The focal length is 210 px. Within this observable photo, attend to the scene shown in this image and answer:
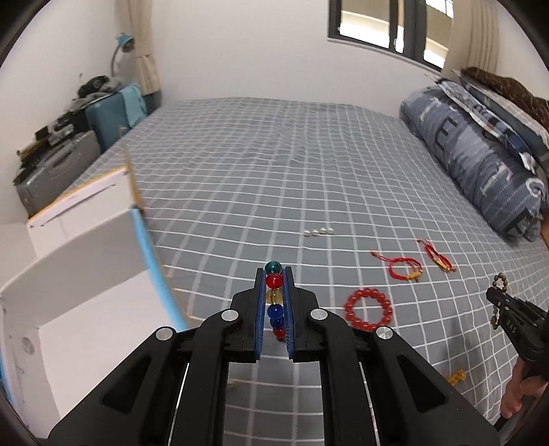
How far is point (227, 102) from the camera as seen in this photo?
0.957 metres

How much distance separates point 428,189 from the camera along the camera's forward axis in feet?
1.785

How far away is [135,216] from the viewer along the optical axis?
22.1 cm

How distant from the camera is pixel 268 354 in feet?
0.742

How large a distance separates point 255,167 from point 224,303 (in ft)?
1.323

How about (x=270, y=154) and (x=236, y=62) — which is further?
(x=236, y=62)

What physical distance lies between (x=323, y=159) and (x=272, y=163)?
168 mm

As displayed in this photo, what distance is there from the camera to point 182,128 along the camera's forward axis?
79.3cm

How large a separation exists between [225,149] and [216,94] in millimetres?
606

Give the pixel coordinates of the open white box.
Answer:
(79,247)

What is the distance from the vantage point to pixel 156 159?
620mm

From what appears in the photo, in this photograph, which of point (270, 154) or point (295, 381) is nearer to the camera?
point (295, 381)

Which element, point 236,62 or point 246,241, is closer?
point 246,241

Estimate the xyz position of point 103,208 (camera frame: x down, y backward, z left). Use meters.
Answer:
(-0.038, -0.369, 0.389)

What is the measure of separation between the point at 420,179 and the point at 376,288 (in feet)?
1.714

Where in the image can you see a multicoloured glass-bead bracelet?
(275, 295)

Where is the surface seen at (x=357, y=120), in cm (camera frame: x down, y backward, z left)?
(-49.8, -85.9, -40.0)

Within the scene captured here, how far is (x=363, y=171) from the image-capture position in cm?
59.3

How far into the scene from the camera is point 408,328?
0.239m
